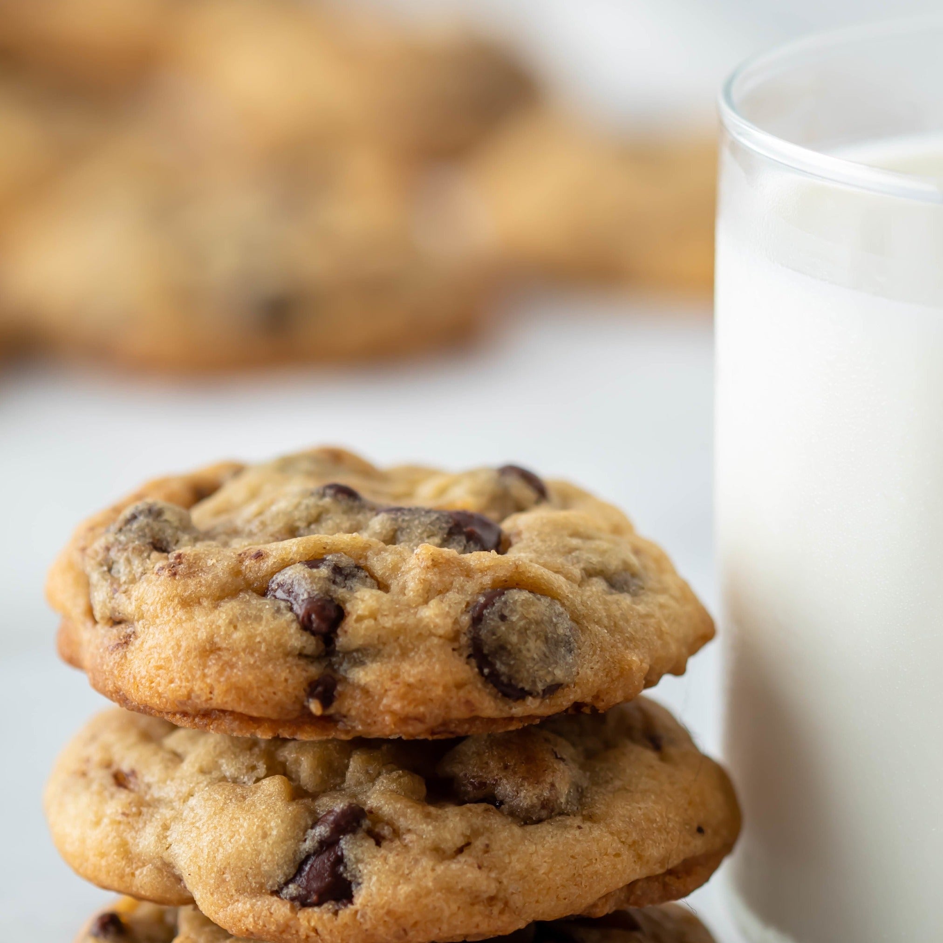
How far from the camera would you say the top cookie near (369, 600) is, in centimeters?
20.2 cm
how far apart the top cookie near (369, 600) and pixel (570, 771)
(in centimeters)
3.0 cm
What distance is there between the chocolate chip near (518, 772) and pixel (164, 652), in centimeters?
3.8 cm
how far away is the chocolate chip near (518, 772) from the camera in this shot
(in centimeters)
21.1 cm
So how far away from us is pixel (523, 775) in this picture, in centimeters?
21.1 cm
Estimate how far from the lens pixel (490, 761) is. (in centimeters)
21.2 cm
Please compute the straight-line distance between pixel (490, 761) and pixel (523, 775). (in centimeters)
0.4 cm
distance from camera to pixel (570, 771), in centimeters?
21.4 cm
